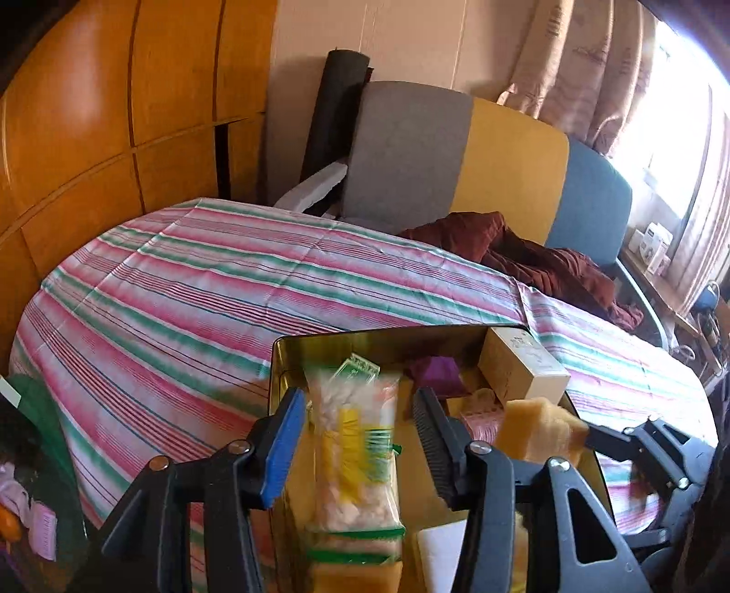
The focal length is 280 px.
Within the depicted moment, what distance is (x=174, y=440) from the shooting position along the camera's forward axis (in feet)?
0.654

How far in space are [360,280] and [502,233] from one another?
395mm

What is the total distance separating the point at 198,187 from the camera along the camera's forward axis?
0.807 metres

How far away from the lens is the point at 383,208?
92.5 centimetres

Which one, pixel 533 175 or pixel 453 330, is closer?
pixel 453 330

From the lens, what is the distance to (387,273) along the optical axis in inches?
16.10

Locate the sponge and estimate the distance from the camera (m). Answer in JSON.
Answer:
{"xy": [539, 434], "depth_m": 0.127}

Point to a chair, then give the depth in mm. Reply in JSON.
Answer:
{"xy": [456, 155], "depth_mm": 768}

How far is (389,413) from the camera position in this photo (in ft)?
0.663

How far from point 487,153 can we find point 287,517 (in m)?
1.015

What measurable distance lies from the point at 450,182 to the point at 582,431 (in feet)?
2.896

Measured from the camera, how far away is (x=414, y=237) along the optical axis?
565mm

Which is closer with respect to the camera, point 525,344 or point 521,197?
point 525,344

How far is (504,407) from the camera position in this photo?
22.8 cm

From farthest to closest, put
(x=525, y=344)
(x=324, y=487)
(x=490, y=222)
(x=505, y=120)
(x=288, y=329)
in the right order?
(x=505, y=120), (x=490, y=222), (x=288, y=329), (x=525, y=344), (x=324, y=487)

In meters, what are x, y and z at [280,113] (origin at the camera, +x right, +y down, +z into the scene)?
(-0.364, -0.957, 1.013)

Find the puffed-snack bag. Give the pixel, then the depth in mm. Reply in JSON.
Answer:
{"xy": [351, 456], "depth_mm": 173}

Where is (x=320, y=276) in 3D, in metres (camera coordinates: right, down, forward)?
(-0.053, -0.059, 0.387)

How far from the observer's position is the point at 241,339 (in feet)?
0.970

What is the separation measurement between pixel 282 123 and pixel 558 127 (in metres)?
1.209

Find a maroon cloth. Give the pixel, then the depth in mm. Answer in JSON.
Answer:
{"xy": [525, 260], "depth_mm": 542}

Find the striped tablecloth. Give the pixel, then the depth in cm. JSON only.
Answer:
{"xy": [205, 283], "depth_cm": 35.5}
